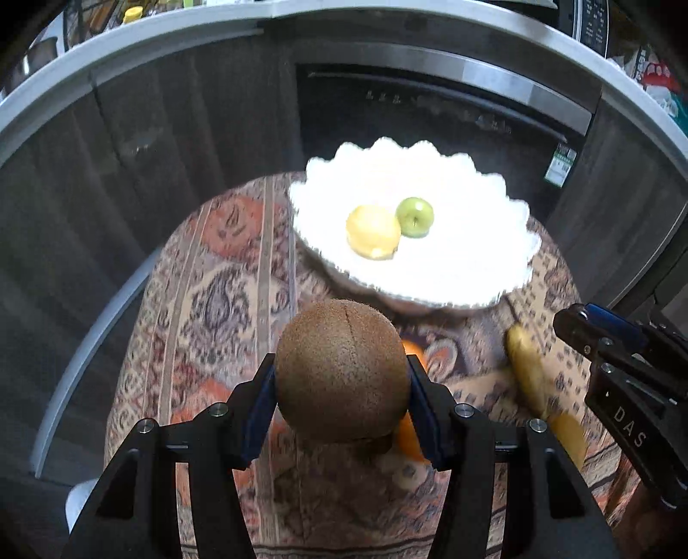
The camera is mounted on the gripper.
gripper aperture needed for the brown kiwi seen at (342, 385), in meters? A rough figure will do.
0.05 meters
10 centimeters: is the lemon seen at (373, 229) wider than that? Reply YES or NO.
NO
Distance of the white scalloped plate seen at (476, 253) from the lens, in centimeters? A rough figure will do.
29 centimeters
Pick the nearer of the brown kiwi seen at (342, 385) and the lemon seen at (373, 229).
the brown kiwi
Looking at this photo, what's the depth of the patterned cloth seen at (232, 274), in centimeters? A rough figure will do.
29 centimeters
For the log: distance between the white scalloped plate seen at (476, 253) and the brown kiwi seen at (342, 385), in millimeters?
278 millimeters
